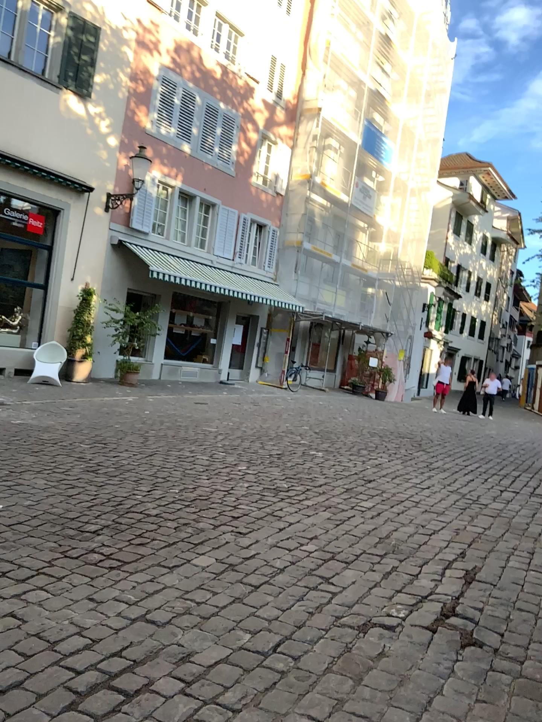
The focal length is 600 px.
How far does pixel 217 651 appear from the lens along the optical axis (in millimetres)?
2498

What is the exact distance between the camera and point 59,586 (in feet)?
9.91

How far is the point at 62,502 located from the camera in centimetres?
448

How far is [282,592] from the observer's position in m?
3.17

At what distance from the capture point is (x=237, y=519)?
4.50 m

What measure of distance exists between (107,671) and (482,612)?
191 centimetres

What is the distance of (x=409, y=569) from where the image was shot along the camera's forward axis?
369 centimetres

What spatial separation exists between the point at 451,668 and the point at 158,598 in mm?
1393

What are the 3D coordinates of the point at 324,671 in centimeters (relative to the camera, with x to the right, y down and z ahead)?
(22, 127, 241)

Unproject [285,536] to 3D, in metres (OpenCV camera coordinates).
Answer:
(0.10, 1.27, 4.18)

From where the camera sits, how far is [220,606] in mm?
2936

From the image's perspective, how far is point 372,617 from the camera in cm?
294

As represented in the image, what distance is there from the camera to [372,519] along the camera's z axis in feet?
15.9

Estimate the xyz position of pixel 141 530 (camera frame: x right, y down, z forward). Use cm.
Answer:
(-86, 118, 401)
